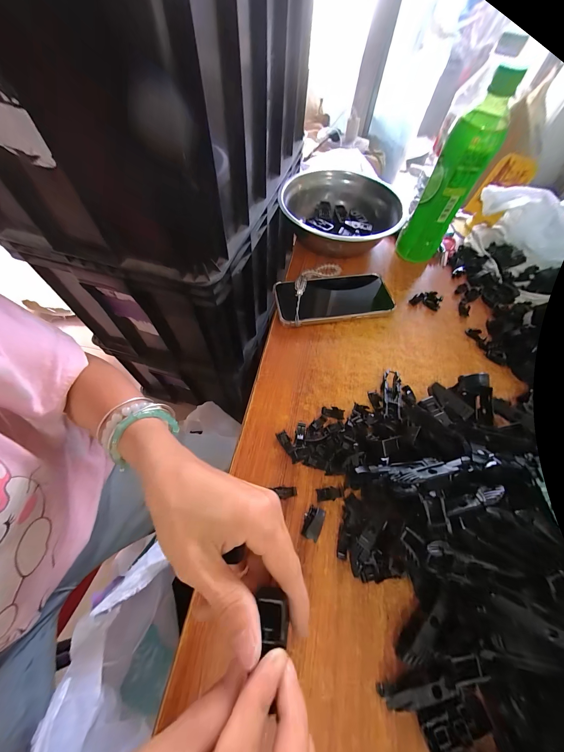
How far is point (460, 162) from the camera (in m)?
0.330
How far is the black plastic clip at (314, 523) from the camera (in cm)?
23.7
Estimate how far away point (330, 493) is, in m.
0.252
